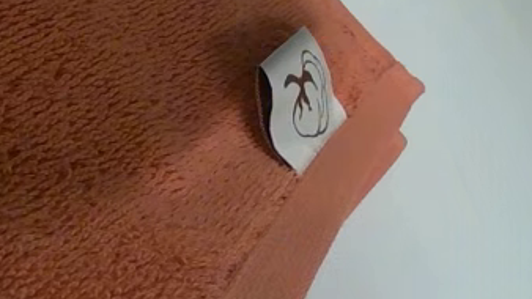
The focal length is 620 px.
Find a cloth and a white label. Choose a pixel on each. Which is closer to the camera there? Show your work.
Cloth: pixel (49, 192), depth ≈ 11.9 cm
White label: pixel (299, 107), depth ≈ 18.4 cm
Comparison: 11.9 < 18.4
Closer to the camera: cloth
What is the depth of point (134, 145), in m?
0.139
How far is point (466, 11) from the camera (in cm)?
38.6
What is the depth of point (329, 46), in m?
0.221
